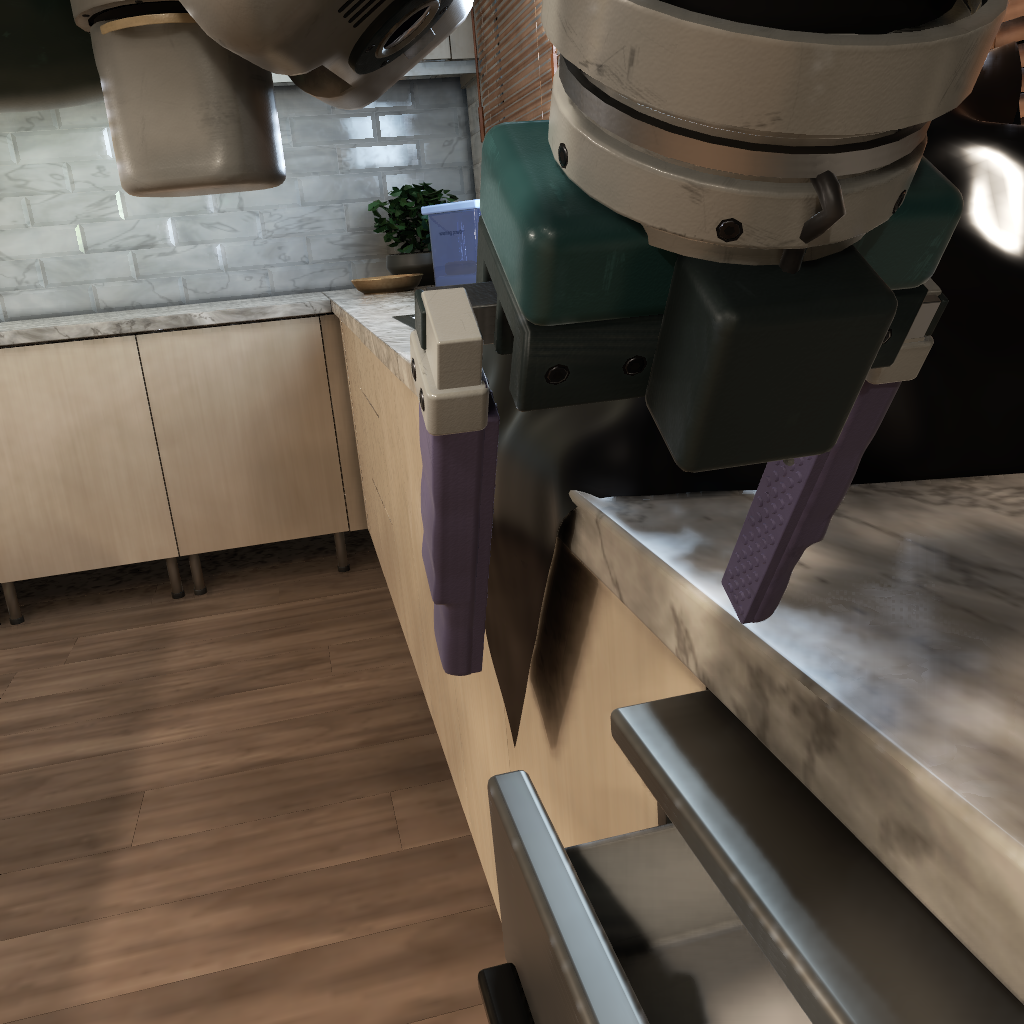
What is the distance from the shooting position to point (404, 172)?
3.332 metres

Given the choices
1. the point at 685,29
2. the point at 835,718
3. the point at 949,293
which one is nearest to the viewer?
the point at 685,29

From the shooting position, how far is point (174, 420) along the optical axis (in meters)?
2.802

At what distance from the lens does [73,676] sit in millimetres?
2476

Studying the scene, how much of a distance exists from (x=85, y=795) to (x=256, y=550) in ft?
5.129

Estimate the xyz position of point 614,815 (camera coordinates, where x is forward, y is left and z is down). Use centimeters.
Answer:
(60.7, -6.8, 20.1)

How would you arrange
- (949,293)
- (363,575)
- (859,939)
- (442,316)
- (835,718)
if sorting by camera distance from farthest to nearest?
(363,575) → (949,293) → (835,718) → (859,939) → (442,316)

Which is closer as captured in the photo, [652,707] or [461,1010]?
[652,707]

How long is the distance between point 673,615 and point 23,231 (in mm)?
3350

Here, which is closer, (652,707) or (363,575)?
(652,707)

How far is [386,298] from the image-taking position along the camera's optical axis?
2581 mm

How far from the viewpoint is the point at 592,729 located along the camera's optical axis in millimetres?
629

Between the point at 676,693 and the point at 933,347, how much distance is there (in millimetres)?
239

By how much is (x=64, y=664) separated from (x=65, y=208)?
62.02 inches

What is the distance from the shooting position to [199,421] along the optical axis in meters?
2.821

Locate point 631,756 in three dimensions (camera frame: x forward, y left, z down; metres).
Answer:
(0.361, -0.047, 0.096)

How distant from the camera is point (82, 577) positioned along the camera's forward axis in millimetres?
3272

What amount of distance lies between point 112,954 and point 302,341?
6.058ft

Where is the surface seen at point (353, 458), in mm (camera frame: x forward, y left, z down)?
(2966, 514, -173)

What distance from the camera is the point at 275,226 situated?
10.741 feet

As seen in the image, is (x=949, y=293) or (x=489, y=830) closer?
(x=949, y=293)

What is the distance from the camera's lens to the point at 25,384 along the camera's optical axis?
2676 mm

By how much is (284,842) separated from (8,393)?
5.649 feet
